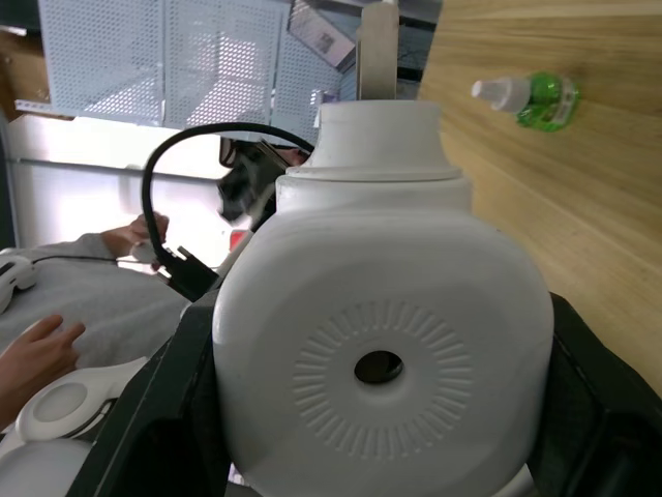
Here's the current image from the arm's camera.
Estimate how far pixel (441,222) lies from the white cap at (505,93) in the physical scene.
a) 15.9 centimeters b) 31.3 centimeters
b
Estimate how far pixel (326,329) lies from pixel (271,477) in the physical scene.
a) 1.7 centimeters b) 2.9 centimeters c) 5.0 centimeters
b
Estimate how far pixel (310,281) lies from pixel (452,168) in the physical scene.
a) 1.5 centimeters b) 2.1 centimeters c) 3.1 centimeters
c
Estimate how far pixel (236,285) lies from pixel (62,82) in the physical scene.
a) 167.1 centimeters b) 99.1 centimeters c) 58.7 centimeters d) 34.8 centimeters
a
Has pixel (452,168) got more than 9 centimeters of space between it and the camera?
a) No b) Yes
a
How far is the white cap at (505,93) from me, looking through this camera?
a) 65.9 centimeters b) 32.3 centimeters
b
